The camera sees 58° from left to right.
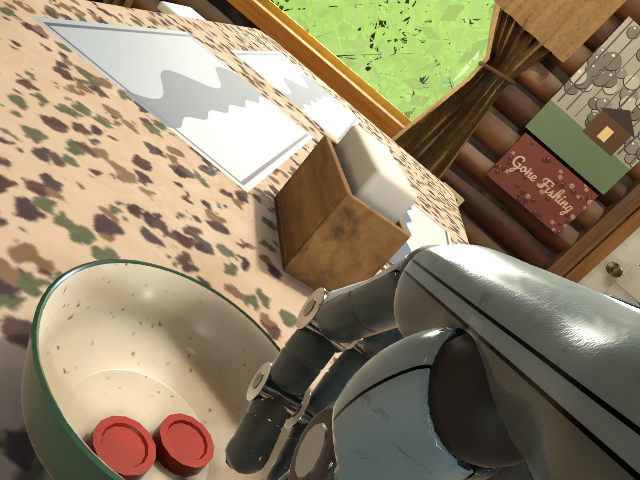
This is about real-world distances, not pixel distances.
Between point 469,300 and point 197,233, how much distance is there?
0.414m

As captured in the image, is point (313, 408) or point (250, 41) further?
point (250, 41)

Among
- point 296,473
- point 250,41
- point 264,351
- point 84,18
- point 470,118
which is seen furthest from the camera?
point 470,118

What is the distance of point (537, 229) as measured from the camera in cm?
254.9

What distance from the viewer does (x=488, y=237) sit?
103.10 inches

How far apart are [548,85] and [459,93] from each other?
0.368m

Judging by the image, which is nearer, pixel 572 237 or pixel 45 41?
pixel 45 41

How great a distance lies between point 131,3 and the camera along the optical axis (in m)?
2.440

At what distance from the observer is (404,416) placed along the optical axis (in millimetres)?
107

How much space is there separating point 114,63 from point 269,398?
23.47 inches

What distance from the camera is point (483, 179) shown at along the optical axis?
2.513m

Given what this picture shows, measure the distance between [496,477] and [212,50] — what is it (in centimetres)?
104.4

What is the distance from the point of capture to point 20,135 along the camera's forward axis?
0.438 m

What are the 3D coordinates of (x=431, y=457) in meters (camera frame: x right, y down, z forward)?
(0.020, 0.040, 0.106)

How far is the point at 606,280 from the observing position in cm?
255.3

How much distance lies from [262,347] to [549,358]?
0.880 ft

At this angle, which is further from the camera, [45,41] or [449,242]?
[449,242]

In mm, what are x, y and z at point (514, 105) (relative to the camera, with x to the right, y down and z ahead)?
(803, -555, 2401)

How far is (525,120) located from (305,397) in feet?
7.936

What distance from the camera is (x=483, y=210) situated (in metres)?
2.560

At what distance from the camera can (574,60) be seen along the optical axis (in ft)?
7.599

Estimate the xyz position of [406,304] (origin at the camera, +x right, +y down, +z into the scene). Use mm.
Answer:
(20, 15, 137)

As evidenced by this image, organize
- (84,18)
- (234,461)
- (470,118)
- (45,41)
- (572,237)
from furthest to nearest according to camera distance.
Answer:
(572,237) → (470,118) → (84,18) → (45,41) → (234,461)
